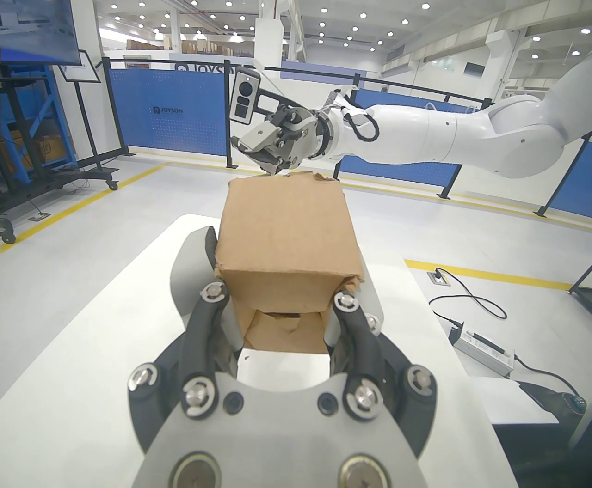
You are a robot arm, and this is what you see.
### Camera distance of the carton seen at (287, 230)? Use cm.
10.7 centimetres.

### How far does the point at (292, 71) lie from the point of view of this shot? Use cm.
231.0 centimetres.

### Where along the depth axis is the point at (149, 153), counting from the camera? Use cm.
299.3 centimetres.

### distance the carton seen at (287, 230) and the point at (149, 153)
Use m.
3.666 metres.

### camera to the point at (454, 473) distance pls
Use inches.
8.1 inches.

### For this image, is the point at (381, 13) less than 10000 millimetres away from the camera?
Yes.

